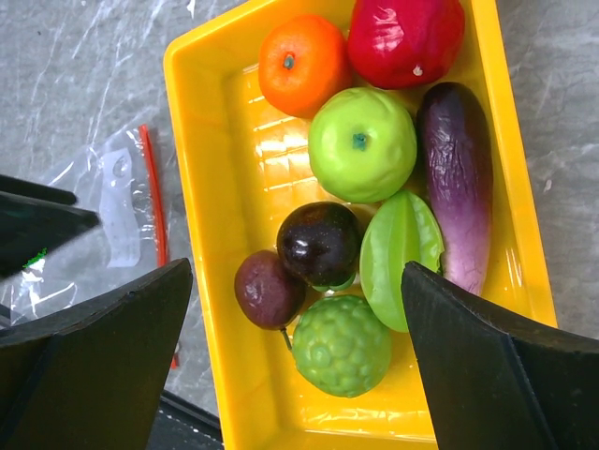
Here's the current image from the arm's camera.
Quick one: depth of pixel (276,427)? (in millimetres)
Somewhere near 334 millimetres.

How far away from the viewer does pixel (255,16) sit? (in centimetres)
27.6 centimetres or so.

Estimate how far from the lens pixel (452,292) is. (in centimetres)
10.5 centimetres, roughly.

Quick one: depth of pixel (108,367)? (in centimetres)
The depth is 9.0 centimetres.

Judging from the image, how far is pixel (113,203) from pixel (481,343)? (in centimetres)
Approximately 45.0 centimetres.

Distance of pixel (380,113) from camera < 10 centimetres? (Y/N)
N

